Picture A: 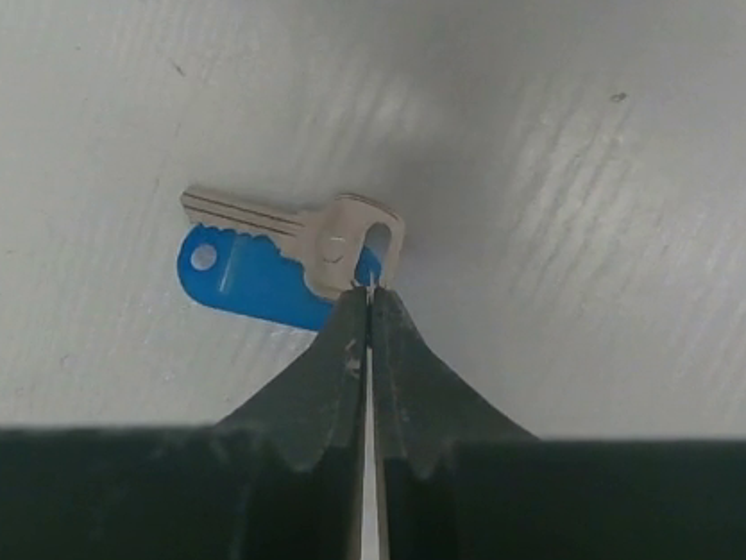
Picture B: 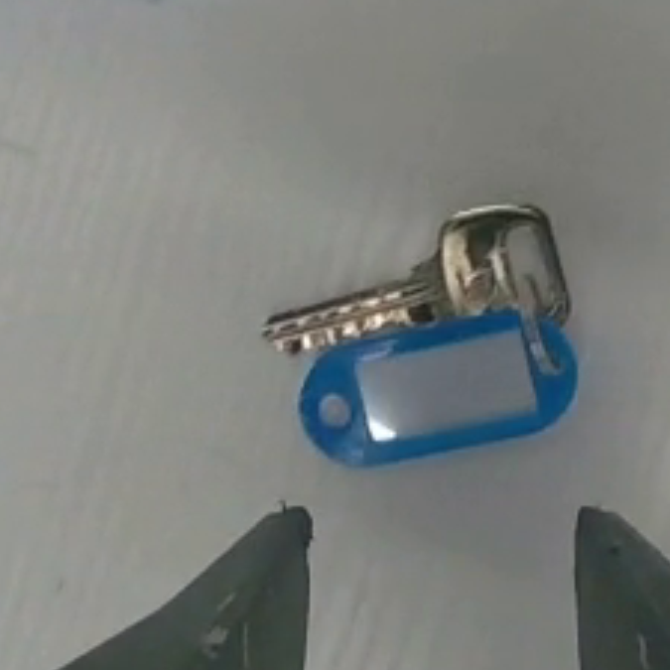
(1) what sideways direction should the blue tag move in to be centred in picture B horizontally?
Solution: left
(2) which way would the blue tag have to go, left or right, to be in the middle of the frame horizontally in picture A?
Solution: right
